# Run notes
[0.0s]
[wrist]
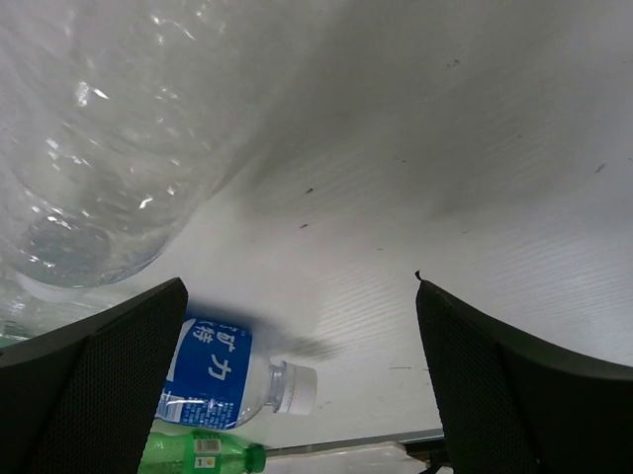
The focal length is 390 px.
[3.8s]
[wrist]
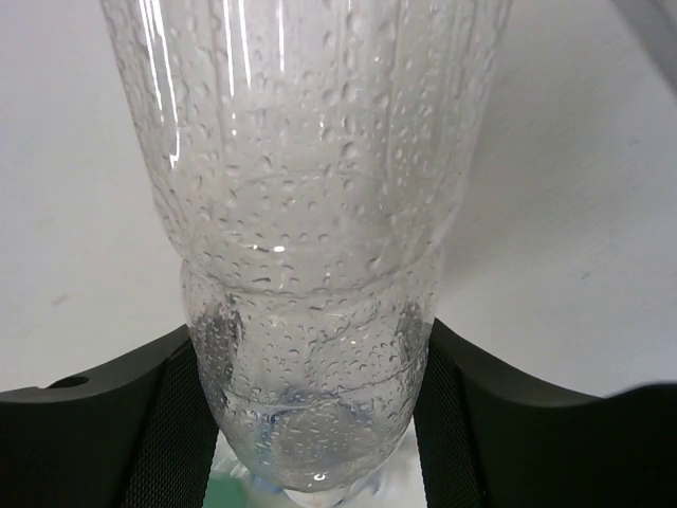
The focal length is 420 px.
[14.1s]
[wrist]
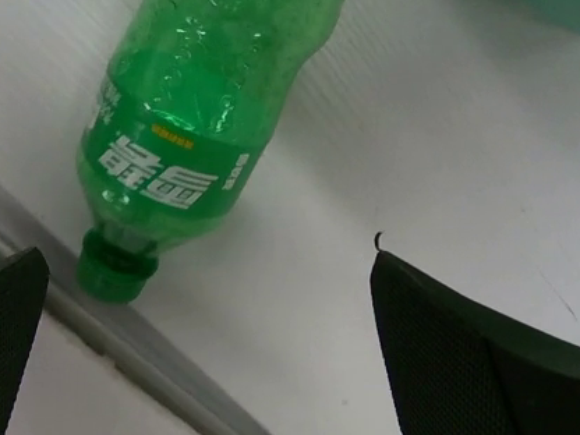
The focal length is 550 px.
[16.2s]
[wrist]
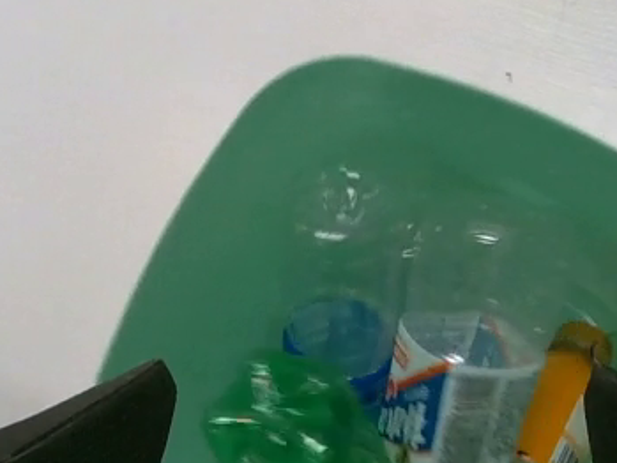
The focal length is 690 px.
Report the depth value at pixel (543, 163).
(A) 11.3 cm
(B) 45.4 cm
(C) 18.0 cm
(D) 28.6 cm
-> D
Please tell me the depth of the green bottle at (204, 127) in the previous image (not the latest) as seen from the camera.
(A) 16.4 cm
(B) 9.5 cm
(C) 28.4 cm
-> A
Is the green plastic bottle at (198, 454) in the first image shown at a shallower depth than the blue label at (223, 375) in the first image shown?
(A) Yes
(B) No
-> B
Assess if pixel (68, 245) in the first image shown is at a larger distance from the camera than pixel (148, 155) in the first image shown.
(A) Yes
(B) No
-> A
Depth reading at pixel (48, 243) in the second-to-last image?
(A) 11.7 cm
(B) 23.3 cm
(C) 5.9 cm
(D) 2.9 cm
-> B
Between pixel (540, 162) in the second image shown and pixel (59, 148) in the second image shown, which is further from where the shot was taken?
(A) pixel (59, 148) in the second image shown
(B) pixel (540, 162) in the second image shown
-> A
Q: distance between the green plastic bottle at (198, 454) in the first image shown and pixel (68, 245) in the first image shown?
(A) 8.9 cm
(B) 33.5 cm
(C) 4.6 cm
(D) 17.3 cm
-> B
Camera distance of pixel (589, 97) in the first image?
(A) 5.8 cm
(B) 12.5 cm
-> B
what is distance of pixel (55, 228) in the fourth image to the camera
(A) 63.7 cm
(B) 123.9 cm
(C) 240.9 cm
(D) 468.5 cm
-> A
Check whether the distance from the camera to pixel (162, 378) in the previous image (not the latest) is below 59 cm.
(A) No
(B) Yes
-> B
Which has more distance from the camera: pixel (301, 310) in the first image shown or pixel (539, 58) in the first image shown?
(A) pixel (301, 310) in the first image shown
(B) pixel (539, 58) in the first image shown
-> A
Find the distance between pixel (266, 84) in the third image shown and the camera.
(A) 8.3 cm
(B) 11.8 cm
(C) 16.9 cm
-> C
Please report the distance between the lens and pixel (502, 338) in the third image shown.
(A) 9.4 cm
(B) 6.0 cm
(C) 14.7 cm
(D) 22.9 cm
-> A
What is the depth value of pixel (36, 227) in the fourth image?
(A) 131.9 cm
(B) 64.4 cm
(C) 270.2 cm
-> B
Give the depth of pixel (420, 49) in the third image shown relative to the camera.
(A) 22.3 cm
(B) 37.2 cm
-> A
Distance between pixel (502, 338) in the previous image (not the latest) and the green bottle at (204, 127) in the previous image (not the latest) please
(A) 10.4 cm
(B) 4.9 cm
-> A
